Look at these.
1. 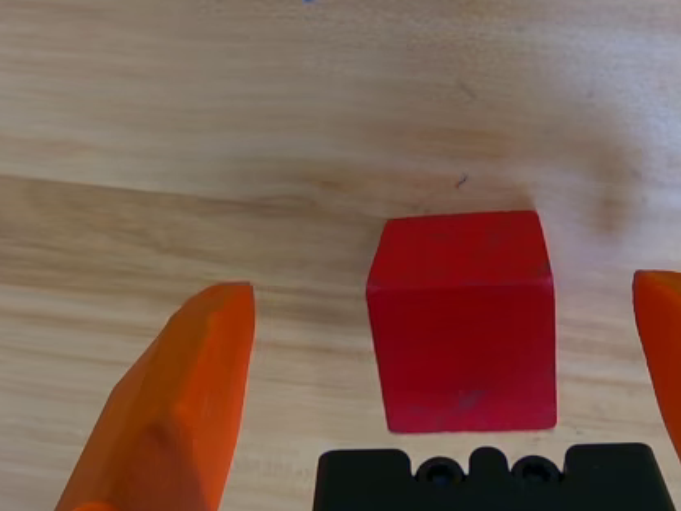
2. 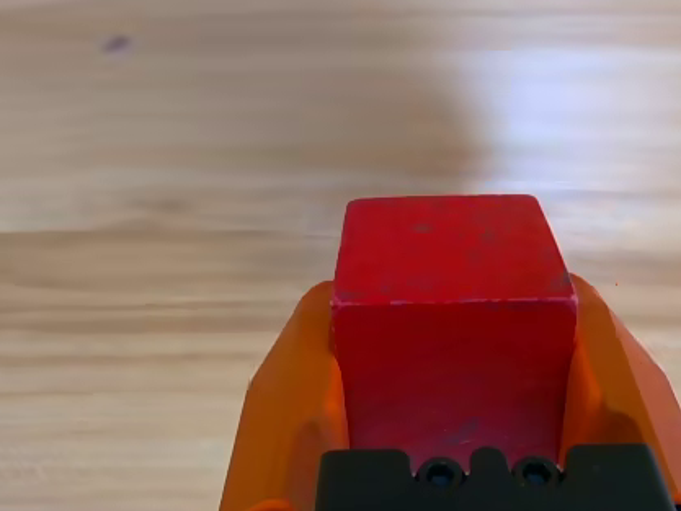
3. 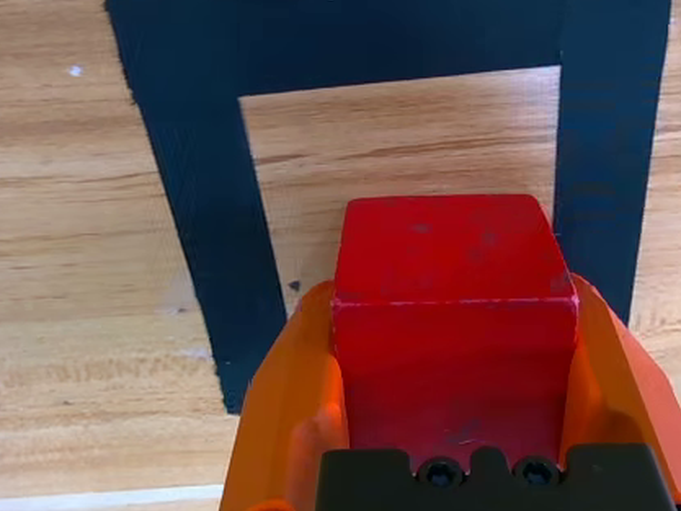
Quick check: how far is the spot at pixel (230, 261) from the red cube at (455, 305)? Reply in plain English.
My estimate is 6.1 centimetres.
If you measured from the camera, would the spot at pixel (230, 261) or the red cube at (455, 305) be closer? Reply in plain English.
The nearer one is the red cube at (455, 305).
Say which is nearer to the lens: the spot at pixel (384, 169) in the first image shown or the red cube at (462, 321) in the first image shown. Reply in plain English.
The red cube at (462, 321) in the first image shown is closer.
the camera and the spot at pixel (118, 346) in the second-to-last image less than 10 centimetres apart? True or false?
false
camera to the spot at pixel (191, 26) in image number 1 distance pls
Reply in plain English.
The depth is 16.1 centimetres.
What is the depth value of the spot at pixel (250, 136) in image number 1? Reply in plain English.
17.0 centimetres.
